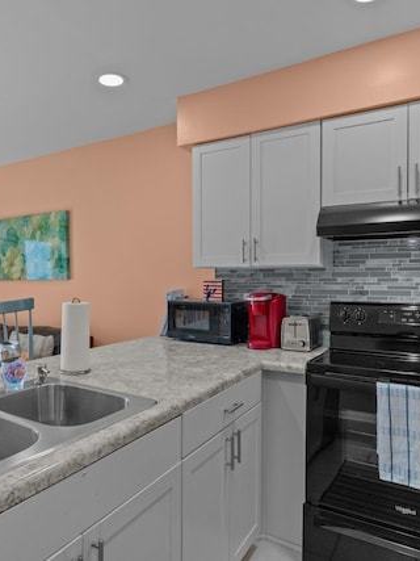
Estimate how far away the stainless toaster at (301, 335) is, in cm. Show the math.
Endpoints: (280, 333), (321, 333)
Physical size ≈ 21.5 cm
Apparent size = 321 - 280 = 41 px
Focal length ≈ 420 px
Distance from the camera = focal length × physical size / apparent size = 420 × 21.5 / 41 = 220.2 cm
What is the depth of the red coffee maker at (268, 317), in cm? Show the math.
Endpoints: (266, 291), (266, 349)
Physical size ≈ 31.7 cm
Apparent size = 349 - 291 = 58 px
Distance from the camera = focal length × physical size / apparent size = 420 × 31.7 / 58 = 229.6 cm
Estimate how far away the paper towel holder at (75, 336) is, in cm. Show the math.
Endpoints: (76, 298), (74, 375)
Physical size ≈ 30.4 cm
Apparent size = √((76 - 74)² + (375 - 298)²) = 77 px
Distance from the camera = focal length × physical size / apparent size = 420 × 30.4 / 77 = 165.8 cm
